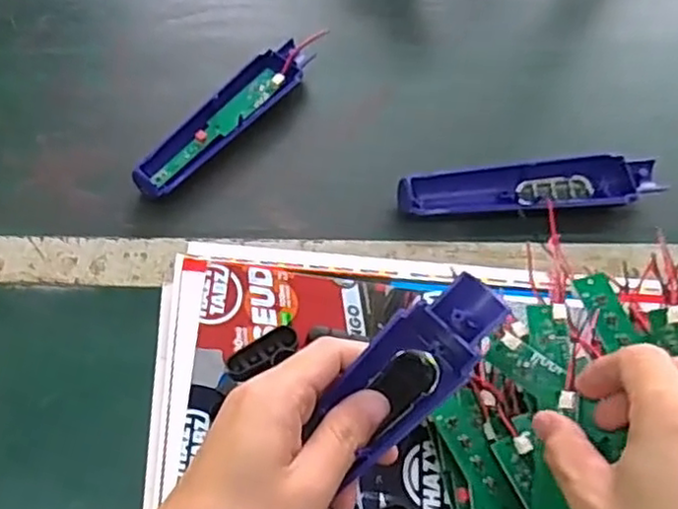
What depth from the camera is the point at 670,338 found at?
39.0cm

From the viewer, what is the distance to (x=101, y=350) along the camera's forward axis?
39.6 centimetres

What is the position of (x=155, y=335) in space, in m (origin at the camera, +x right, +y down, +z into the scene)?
(-0.119, 0.052, 0.408)

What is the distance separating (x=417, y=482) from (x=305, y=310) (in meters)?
0.120

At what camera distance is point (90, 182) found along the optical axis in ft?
1.522

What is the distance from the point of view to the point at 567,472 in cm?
32.6

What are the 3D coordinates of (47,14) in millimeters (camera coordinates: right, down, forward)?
(-248, -204, 540)

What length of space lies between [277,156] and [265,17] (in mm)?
150

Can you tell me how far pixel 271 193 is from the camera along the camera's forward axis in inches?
19.16

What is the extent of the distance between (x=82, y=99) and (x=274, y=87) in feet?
0.489

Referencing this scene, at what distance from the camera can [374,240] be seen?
481 mm

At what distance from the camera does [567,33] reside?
2.295 ft

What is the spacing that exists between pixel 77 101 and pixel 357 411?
0.345 m

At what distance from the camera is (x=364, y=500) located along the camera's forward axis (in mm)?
378

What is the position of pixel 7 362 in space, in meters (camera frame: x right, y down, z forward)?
(-0.210, 0.068, 0.381)

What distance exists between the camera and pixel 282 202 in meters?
0.485
